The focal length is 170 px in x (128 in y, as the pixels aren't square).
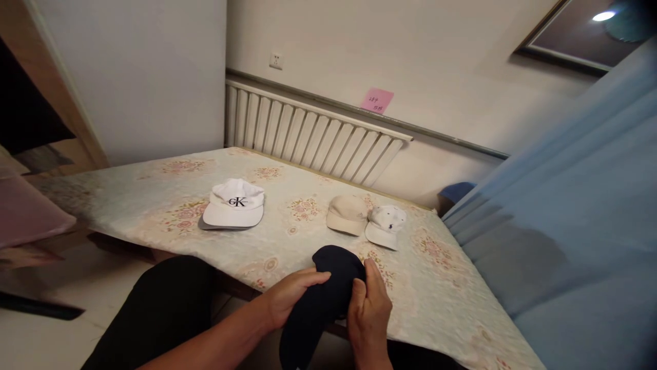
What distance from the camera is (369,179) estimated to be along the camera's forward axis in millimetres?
1207

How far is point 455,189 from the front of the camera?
1.08 meters

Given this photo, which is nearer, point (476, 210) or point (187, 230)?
point (187, 230)

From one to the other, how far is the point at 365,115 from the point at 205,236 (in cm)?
103.8

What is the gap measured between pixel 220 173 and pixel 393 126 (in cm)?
98.4

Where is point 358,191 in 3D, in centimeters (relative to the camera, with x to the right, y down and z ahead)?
(20.3, 5.3, 107.7)

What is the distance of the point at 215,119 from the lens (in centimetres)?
97.6

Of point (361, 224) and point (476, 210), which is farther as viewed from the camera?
point (476, 210)

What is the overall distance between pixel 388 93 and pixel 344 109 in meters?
0.27

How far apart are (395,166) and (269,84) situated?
40.23 inches

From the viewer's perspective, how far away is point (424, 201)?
3.978ft

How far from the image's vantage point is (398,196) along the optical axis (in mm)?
1239

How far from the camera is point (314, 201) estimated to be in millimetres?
800

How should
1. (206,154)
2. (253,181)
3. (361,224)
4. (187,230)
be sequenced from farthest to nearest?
1. (206,154)
2. (253,181)
3. (361,224)
4. (187,230)

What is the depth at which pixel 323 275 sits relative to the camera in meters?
0.27

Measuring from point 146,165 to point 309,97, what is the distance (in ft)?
2.99

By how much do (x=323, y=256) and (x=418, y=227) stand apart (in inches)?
28.84

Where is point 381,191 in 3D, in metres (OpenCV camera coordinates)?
(0.403, 0.057, 1.242)

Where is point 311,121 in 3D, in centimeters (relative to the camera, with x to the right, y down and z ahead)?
(-10.5, -54.3, 105.5)

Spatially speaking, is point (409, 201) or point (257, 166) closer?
point (257, 166)

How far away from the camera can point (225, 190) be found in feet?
1.77

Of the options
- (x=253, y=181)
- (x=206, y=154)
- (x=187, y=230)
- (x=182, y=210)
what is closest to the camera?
(x=187, y=230)

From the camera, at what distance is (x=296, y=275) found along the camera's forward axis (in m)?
0.27
